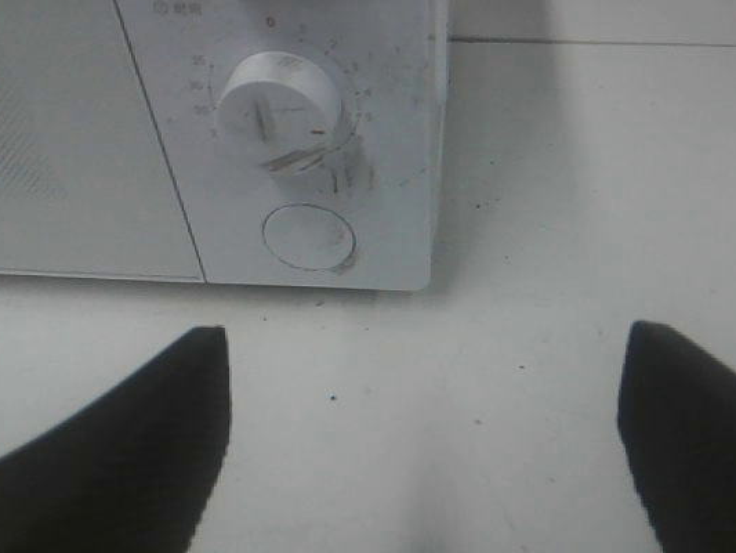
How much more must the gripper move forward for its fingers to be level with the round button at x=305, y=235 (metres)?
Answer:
about 0.141 m
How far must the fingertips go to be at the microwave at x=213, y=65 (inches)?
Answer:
about 5.4 in
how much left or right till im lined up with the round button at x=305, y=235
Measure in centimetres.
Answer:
4.2 cm to the left
